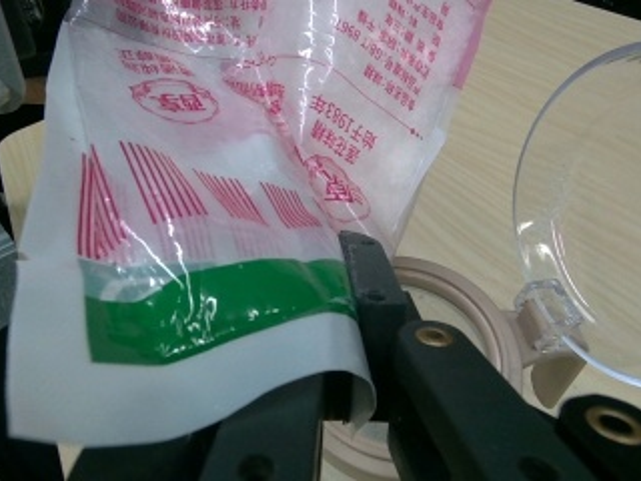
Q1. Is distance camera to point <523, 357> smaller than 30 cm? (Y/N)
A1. Y

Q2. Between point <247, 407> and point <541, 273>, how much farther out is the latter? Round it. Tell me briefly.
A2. Looks like 8 cm.

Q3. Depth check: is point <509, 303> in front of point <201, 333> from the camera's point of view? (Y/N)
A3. N

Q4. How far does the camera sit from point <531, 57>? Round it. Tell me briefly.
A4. About 42 cm.

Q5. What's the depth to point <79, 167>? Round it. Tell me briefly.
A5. About 8 cm from the camera.

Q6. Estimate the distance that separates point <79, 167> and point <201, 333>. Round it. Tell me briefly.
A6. Somewhere around 4 cm.

